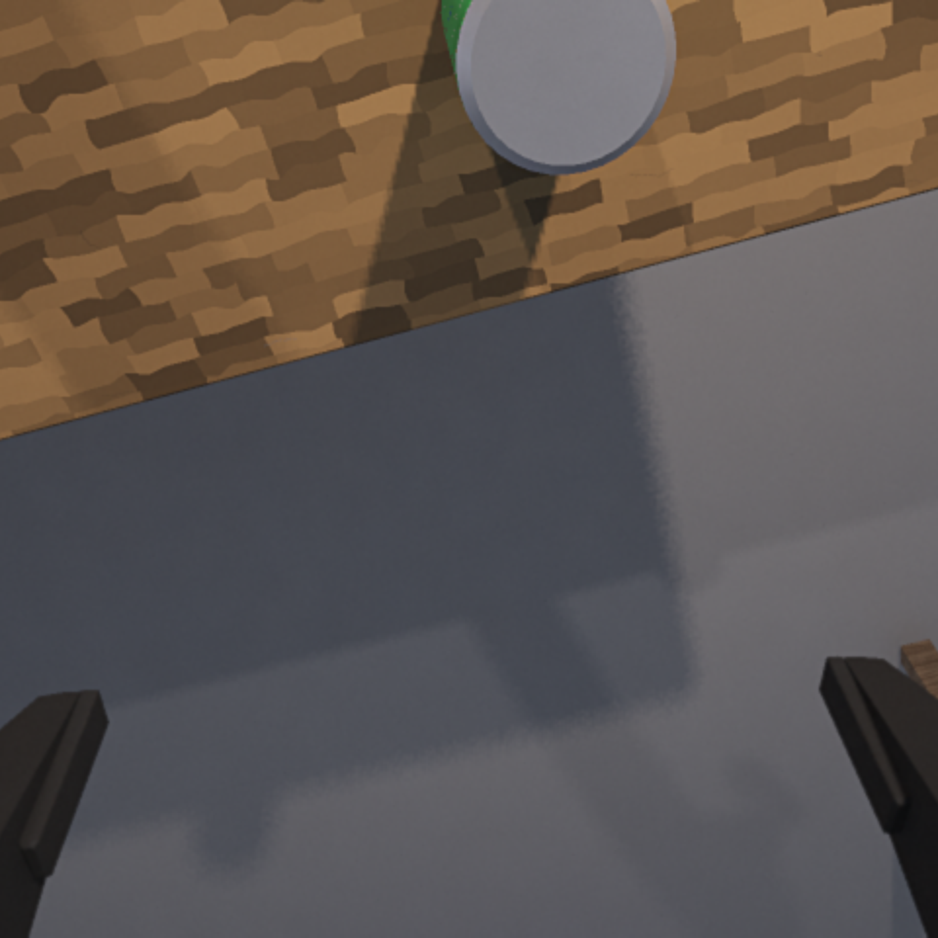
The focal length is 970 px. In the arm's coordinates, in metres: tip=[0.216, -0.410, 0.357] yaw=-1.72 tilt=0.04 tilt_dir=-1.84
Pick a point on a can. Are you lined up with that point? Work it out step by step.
Can: at (561, 75)
Spot straight below the gripper: (416, 84)
Gap right in the picture ≈ 0.042 m
Gap up in the picture ≈ 0.025 m
Picture right, in the arm's axes = (cos(yaw), sin(yaw)) = (cos(-1.72), sin(-1.72)) = (-0.149, -0.989)
Picture up, in the arm's axes = (-sin(yaw), cos(yaw)) = (0.989, -0.149)
Move = gap right × picture right + gap up × picture up = 0.042 × (-0.149, -0.989) + 0.025 × (0.989, -0.149) = (0.018, -0.045) m
Target = tip + move = (0.216, -0.410) + (0.018, -0.045) = (0.234, -0.455) m
Length of the move = √(0.018² + (-0.045)²) = 0.048 m
Lined up (within 0.02 m)? 0.048 ≥ 0.02, so no
